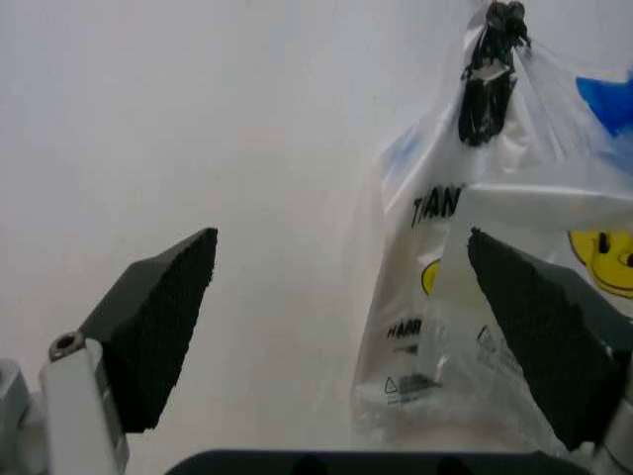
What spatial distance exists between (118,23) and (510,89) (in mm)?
486

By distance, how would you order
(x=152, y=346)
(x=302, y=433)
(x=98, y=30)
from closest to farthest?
(x=152, y=346)
(x=98, y=30)
(x=302, y=433)

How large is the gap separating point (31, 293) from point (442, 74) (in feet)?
1.86

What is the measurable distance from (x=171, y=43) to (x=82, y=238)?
21.4 centimetres

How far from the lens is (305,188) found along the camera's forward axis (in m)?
0.42

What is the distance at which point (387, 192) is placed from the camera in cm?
38.2

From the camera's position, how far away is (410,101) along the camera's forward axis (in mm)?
418

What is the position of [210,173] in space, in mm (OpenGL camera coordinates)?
(-132, 62, -405)

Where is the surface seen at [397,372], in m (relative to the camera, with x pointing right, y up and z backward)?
(0.117, -0.142, -0.456)

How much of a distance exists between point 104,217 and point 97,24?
17.0cm

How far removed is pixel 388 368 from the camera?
17.76 inches

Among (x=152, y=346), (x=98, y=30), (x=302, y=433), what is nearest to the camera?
(x=152, y=346)

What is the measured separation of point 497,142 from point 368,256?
20.4 centimetres

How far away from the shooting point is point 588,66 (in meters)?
0.44

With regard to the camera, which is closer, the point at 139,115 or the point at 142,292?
the point at 142,292

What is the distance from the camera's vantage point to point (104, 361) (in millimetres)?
71

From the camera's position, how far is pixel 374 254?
1.442 ft

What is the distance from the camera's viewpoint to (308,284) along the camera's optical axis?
1.436ft

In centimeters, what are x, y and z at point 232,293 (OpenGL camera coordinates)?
(-11.0, -5.4, -42.9)

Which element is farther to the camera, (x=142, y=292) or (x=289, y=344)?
(x=289, y=344)

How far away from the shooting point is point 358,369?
0.43m

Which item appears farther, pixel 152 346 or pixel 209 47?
pixel 209 47

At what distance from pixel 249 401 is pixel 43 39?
0.42m
